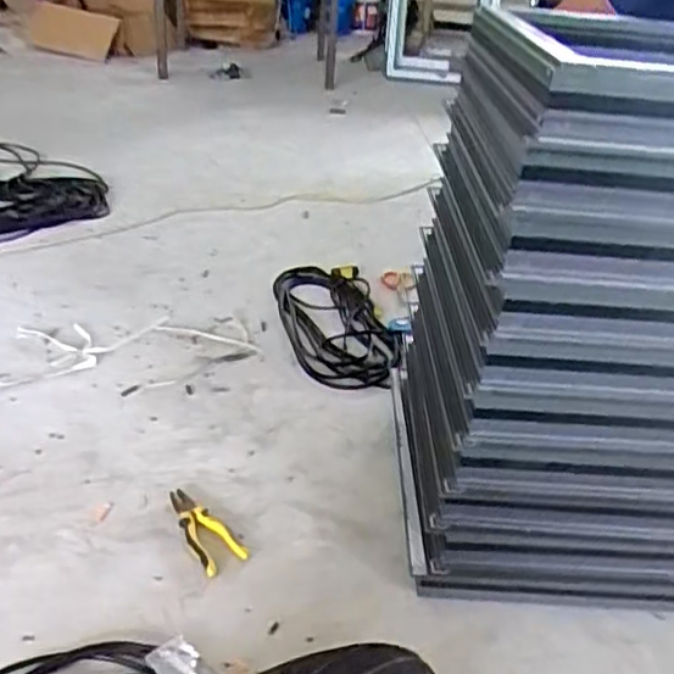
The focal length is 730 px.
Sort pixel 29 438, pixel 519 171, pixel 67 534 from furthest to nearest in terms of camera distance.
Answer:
pixel 29 438 > pixel 67 534 > pixel 519 171

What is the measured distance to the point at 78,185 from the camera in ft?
6.614

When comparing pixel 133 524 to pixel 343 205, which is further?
pixel 343 205

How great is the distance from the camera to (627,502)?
1.029 meters

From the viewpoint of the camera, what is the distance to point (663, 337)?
0.877 meters

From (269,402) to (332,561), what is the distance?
390 mm

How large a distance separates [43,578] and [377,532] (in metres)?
0.517

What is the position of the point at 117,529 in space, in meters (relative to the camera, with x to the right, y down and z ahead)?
(-0.348, 0.305, 1.171)

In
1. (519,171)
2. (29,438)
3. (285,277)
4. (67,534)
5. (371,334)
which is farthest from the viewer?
(285,277)

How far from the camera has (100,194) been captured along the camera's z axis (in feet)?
6.759

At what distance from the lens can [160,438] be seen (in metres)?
1.377

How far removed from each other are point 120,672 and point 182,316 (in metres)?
0.865

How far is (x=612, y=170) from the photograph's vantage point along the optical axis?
790 millimetres

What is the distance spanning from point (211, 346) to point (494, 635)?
0.845 m

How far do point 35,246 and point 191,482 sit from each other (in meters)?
0.945

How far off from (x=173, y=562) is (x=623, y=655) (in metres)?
0.671

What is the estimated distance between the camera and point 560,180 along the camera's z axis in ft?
2.579

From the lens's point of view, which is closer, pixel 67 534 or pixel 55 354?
pixel 67 534

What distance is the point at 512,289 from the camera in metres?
0.840

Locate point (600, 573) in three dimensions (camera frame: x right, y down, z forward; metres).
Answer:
(0.388, 0.348, 1.083)

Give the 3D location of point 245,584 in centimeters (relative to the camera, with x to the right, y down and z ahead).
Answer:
(-13.8, 37.4, 111.6)

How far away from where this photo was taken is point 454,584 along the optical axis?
1.085m

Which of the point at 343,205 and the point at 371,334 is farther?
the point at 343,205
